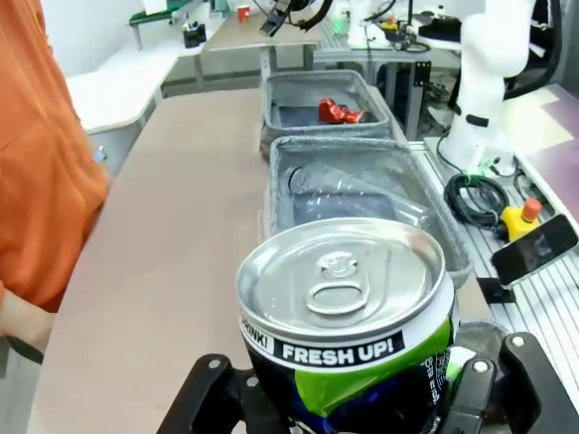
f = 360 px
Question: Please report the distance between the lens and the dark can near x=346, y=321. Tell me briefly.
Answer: I'd estimate 0.083 metres.

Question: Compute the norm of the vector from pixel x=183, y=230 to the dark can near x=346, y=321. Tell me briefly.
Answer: I get 0.494 metres.

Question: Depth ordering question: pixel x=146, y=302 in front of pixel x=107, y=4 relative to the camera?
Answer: Yep

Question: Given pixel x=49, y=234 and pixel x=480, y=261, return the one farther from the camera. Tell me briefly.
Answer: Farther: pixel x=480, y=261

